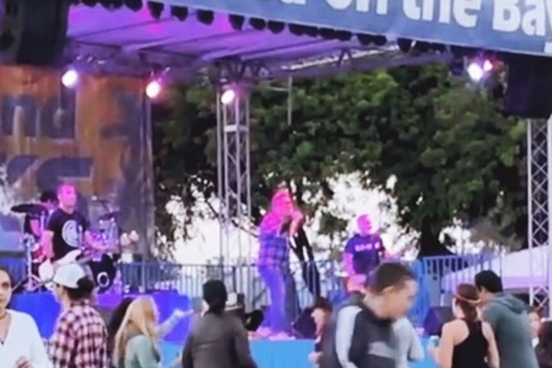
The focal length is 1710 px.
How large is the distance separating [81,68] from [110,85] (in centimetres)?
85

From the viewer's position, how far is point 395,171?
93.5 feet

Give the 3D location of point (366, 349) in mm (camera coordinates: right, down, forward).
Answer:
(396, 728, 7522)

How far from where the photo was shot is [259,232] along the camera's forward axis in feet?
66.8

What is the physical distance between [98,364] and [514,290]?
43.3 ft

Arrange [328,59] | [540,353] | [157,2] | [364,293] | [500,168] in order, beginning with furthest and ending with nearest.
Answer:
[500,168]
[328,59]
[157,2]
[540,353]
[364,293]

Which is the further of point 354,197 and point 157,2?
point 354,197

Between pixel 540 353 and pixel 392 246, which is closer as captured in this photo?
pixel 540 353

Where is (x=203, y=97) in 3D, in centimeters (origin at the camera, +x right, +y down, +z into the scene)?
(-121, -145, 2873)

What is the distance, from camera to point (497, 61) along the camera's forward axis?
762 inches

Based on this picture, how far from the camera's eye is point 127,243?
74.1ft

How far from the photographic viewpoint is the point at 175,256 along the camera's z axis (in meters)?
34.0

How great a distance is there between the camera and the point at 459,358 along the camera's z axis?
10.6m

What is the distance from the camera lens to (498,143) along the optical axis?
26.7 m

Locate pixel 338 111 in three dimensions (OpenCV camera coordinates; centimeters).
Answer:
(104, -121, 2865)

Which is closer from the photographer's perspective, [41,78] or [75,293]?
[75,293]

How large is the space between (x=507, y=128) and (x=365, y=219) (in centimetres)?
859

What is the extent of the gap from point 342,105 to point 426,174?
1858mm

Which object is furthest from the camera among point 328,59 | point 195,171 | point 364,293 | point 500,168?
point 195,171

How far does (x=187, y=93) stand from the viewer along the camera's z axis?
29260 mm

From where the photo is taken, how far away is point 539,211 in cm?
2027

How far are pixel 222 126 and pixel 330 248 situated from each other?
794 cm

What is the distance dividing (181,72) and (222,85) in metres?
0.71
